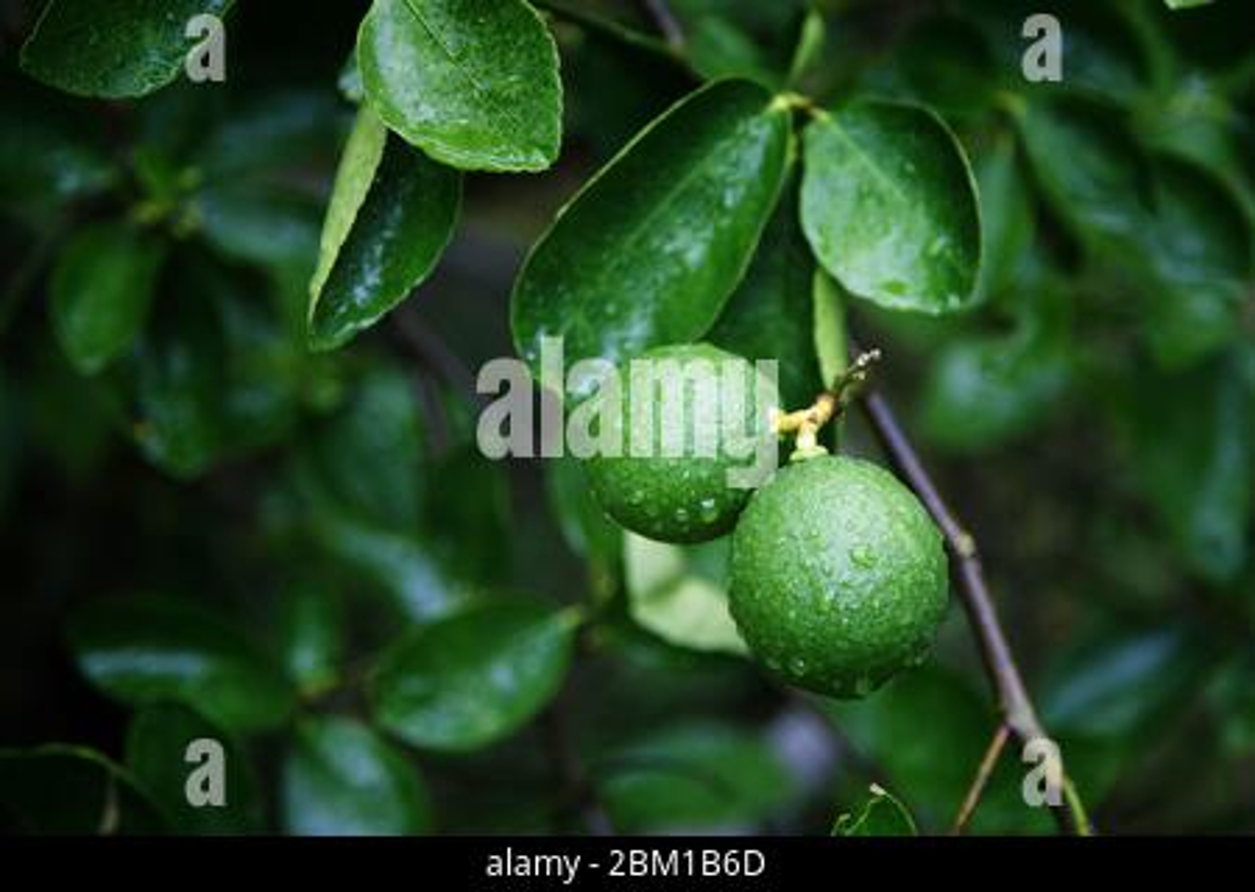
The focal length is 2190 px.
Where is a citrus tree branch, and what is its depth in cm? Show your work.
Position in the image: (974, 606)
Edge pixels: (879, 394), (1080, 834)
Size in the image = sqrt((1080 - 879)^2 + (834 - 394)^2) = 484 px
Physical size: about 9.2 cm
Distance = focal length * physical size / size in the image = 2190 * 9.2 / 484 = 41.6 cm
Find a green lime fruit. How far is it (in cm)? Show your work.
Position in the image: (838, 575)
Edge pixels: (821, 458), (854, 695)
Size in the image = sqrt((854 - 821)^2 + (695 - 458)^2) = 239 px
Physical size: about 4.1 cm
Distance = focal length * physical size / size in the image = 2190 * 4.1 / 239 = 37.6 cm
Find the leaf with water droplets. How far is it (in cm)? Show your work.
Position in the image: (659, 229)
Edge pixels: (531, 363), (776, 107)
Size in the image = sqrt((776 - 531)^2 + (363 - 107)^2) = 354 px
Physical size: about 6.7 cm
Distance = focal length * physical size / size in the image = 2190 * 6.7 / 354 = 41.4 cm
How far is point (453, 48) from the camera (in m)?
0.392
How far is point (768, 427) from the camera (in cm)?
38.9
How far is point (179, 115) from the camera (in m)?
0.537
